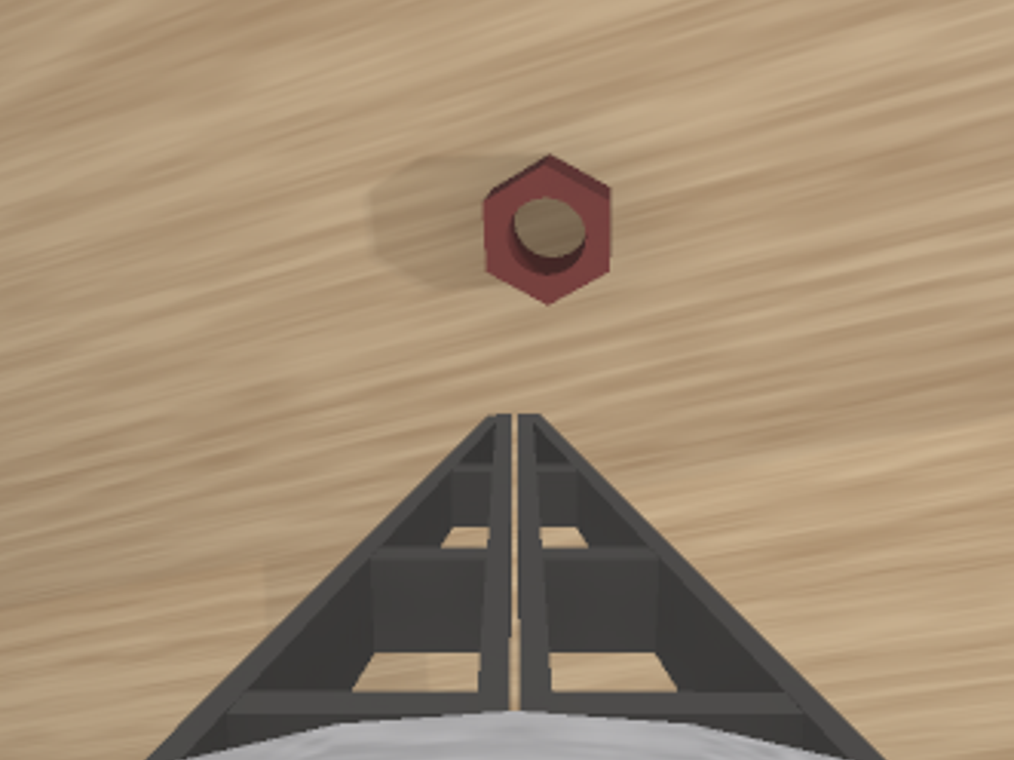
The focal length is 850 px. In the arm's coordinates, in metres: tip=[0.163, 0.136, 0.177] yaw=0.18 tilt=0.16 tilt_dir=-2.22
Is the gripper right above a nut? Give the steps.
Nut: at (528, 262)
Where the gripper would land: (565, 233)
Offset right in the picture: about -0.011 m
Offset up in the picture: about -0.006 m
Picture right, in the arm's axes = (cos(yaw), sin(yaw)) = (cos(0.18), sin(0.18)) = (0.984, 0.179)
Picture up, in the arm's axes = (-sin(yaw), cos(yaw)) = (-0.179, 0.984)
Move = offset right * picture right + offset up * picture up = -0.011 * (0.984, 0.179) + (-0.006) * (-0.179, 0.984) = (-0.010, -0.008) m
New position = tip + move = (0.163, 0.136) + (-0.010, -0.008) = (0.153, 0.128) m
Distance to move = sqrt((-0.010)^2 + (-0.008)^2) = 0.013 m
Lined up (within 0.02 m)? 0.013 < 0.02, so yes
